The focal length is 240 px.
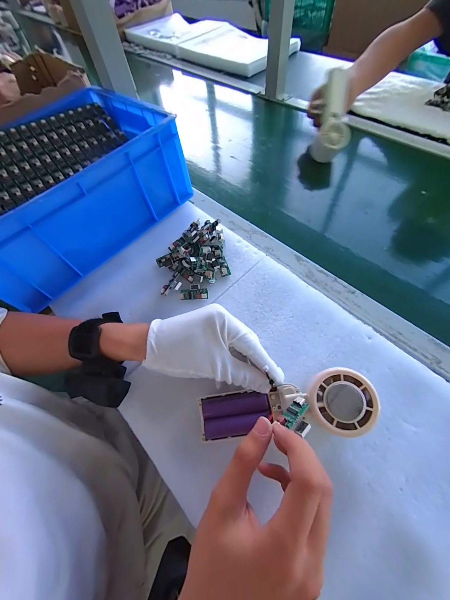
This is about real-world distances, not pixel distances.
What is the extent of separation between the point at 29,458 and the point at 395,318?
43.1cm

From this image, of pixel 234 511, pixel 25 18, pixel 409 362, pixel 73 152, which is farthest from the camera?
pixel 25 18

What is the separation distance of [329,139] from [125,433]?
0.649 metres

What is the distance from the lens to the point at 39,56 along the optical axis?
526 mm

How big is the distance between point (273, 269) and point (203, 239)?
11.0 centimetres

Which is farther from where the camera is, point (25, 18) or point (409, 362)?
point (25, 18)

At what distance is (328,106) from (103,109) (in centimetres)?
43.1

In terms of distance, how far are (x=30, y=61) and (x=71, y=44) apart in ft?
4.501

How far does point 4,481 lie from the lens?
0.178 metres

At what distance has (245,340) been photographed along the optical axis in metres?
0.235

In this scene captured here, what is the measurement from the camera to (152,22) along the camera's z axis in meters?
1.044

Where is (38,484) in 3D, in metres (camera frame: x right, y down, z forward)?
(-0.153, 0.152, 0.200)

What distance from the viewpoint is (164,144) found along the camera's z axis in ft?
1.149

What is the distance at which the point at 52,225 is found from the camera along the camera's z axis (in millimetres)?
302

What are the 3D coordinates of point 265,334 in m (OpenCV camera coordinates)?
(0.050, 0.043, 0.302)

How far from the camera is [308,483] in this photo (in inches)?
5.93

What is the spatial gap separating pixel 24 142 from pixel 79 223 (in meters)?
0.211

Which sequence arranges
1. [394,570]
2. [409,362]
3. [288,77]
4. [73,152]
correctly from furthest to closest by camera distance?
[288,77]
[73,152]
[409,362]
[394,570]

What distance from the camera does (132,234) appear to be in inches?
15.61

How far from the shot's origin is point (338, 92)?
47.5 cm

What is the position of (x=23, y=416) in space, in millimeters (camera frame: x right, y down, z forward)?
(-180, 104, 218)

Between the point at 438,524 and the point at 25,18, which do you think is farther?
the point at 25,18

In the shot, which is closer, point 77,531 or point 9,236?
point 77,531
